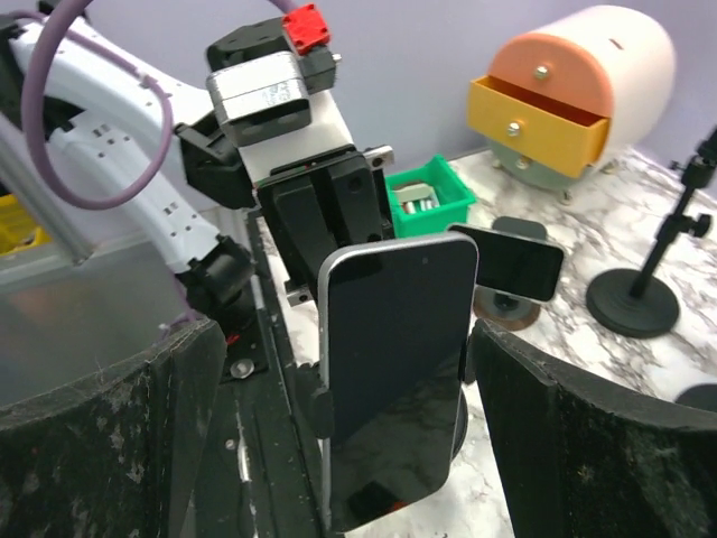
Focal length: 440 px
- I wonder if the point at (x=175, y=385) is further away from the camera than the point at (x=568, y=379). Answer yes or no.
- Yes.
- Need depth of the point at (x=638, y=418) from the camera. No need to be exact.
- Roughly 6 cm.
- What distance is the point at (x=78, y=175) from the camera at? No need to be exact.
- Roughly 70 cm.
- What's the depth of the point at (x=629, y=287) in this frame? No need to be exact.
- Roughly 59 cm.
